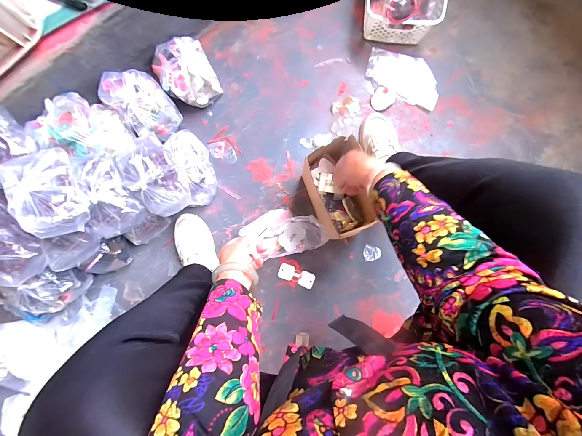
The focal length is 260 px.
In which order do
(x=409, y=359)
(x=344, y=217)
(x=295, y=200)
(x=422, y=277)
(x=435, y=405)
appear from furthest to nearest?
(x=295, y=200) → (x=344, y=217) → (x=422, y=277) → (x=409, y=359) → (x=435, y=405)

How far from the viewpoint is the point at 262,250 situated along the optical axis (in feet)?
1.613

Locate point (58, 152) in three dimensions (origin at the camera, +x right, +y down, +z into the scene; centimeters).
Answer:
(-46.6, -13.2, 51.4)

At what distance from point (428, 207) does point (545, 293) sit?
138 millimetres

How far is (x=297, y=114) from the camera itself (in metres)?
0.721

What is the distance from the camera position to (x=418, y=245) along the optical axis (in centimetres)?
31.1

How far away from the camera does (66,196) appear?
1.616ft

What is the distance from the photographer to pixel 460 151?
2.407ft

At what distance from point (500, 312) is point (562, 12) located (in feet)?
3.700

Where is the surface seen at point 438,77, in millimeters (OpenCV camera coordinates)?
(416, -396, 720)

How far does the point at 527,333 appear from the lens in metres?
0.178

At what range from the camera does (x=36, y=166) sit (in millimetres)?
475

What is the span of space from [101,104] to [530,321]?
2.899ft

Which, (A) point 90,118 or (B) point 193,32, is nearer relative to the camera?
(A) point 90,118

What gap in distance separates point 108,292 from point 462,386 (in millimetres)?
817

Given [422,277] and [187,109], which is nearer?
[422,277]

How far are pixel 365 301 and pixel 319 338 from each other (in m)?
0.160

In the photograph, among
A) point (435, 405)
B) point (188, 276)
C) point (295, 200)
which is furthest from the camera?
point (295, 200)

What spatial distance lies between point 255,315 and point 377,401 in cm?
23.9

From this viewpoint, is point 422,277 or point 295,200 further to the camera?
point 295,200

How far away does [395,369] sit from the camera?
0.644ft

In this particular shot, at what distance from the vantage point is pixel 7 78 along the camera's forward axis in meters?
0.536

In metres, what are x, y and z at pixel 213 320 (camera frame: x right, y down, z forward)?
(-0.102, 0.135, 0.337)
